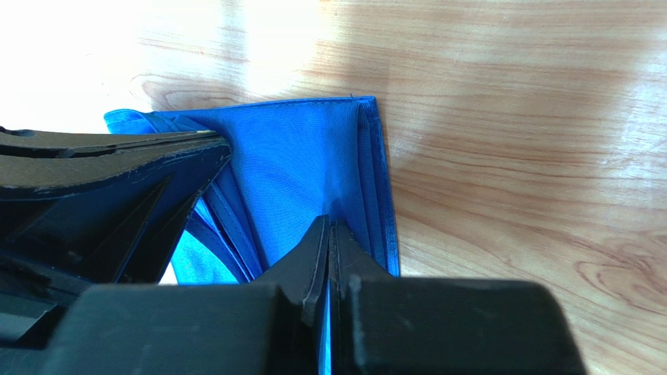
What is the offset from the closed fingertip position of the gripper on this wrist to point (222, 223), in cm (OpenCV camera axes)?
(-5.8, 0.3, 3.4)

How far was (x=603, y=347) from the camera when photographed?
0.363 feet

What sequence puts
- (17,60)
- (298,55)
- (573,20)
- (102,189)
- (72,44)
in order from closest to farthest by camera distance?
(573,20), (102,189), (298,55), (72,44), (17,60)

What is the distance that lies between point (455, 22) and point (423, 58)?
13 millimetres

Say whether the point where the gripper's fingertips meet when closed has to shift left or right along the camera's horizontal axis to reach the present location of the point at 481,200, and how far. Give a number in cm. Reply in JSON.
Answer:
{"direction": "right", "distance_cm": 5.3}

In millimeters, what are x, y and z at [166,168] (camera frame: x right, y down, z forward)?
(-65, -7, 134)

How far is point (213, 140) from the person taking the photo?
15.9cm

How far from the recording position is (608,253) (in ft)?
0.33

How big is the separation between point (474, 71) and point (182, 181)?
0.12 meters

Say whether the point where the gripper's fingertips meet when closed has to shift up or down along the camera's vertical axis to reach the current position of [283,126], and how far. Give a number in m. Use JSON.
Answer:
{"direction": "up", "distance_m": 0.044}

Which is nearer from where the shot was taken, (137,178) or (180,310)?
(180,310)

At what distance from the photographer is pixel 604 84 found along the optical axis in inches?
3.41

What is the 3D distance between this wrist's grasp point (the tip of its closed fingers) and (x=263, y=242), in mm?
54

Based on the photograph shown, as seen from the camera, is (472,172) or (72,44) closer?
(472,172)

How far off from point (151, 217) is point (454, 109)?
125 mm

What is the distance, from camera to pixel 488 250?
0.12 m

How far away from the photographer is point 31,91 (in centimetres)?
29.9

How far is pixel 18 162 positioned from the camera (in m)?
0.09

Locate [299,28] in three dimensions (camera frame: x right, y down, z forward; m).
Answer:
(-0.011, -0.061, 0.129)

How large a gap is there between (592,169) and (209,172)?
14.9 cm

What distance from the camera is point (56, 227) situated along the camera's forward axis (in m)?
0.10

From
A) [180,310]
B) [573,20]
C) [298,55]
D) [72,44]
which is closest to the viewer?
[180,310]

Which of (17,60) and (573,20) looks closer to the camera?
(573,20)

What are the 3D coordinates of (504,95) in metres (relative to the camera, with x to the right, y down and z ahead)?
(0.053, -0.027, 0.100)

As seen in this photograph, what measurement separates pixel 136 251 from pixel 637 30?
180mm

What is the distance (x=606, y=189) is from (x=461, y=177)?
0.04m

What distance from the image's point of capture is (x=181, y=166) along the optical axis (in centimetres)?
14.1
